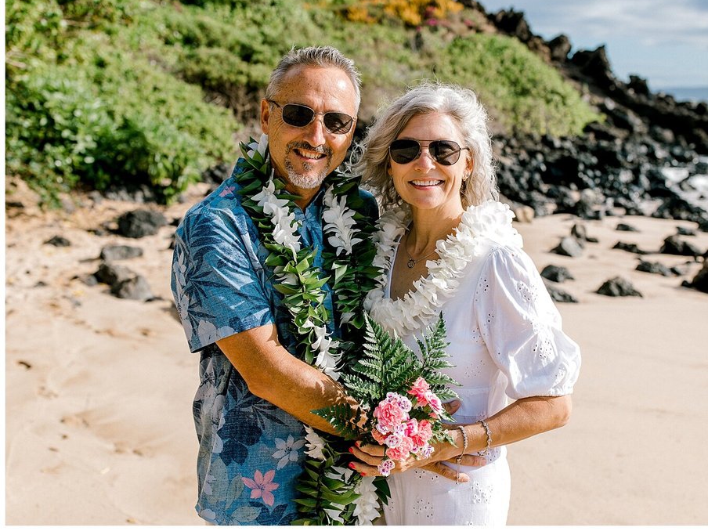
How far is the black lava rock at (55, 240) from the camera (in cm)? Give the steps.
Edge pixels: (43, 242), (71, 243)
Actual size ~ 36.3 cm
Size in the image = sqrt((71 - 43)**2 + (243 - 242)**2) = 28 px
Focal length ~ 670 px
Depth = focal length * actual size / size in the image = 670 * 36.3 / 28 = 868.6 cm
